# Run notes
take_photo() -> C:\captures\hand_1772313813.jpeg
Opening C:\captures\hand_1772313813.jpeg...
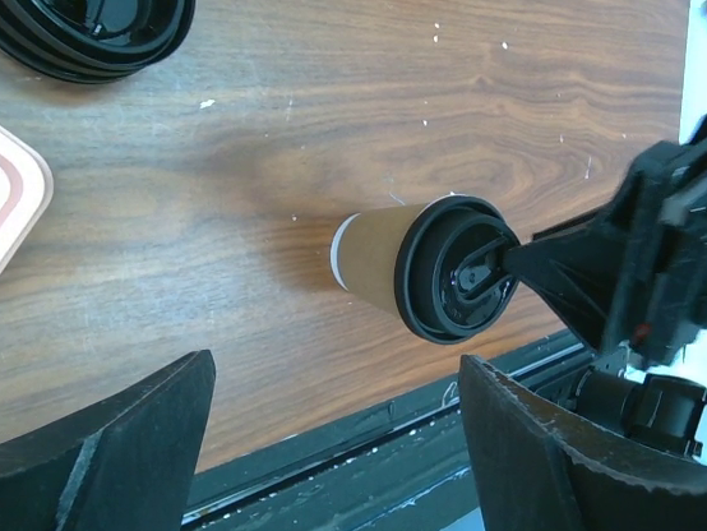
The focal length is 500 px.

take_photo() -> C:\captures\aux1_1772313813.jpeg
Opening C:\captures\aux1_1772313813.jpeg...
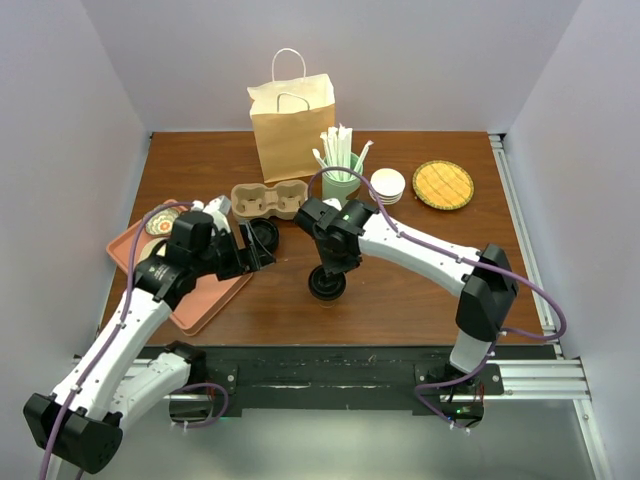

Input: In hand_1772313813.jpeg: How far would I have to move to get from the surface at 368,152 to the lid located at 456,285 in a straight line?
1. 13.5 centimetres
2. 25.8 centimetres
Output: 1
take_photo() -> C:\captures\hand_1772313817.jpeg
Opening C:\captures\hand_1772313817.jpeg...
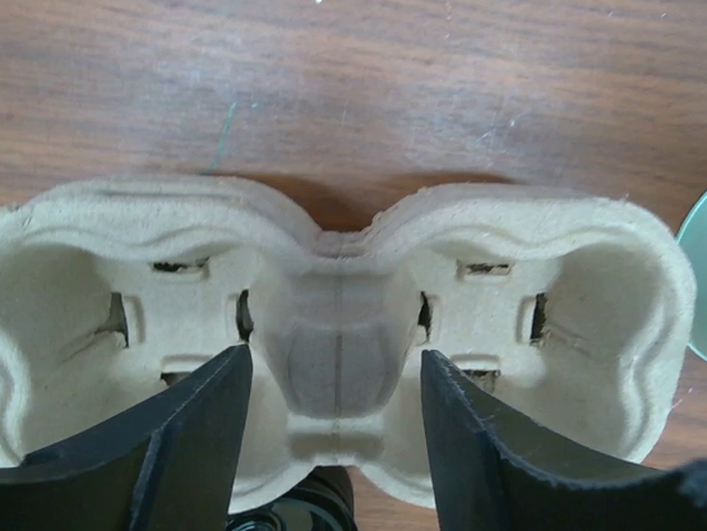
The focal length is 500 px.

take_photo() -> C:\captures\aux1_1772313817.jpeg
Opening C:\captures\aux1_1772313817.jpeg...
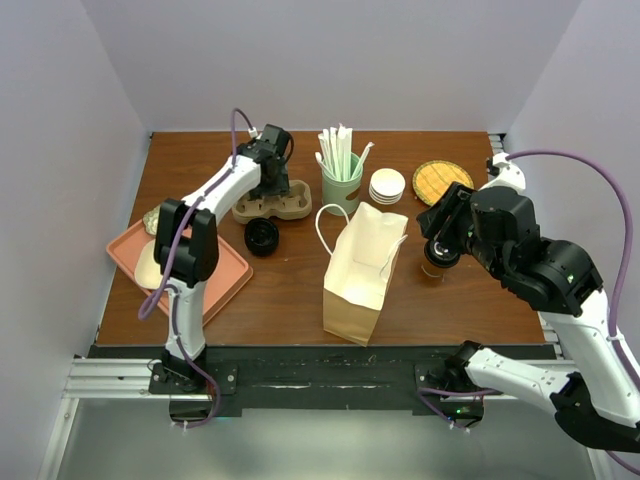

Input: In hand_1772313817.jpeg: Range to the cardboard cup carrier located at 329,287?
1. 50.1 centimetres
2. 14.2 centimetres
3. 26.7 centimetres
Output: 2
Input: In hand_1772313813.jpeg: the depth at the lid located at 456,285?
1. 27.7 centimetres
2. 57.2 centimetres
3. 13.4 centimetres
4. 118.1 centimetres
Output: 1
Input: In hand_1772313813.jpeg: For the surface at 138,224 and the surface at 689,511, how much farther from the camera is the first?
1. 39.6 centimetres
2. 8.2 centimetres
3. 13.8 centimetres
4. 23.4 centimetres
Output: 4
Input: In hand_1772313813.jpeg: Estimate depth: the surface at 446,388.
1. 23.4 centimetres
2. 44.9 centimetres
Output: 2
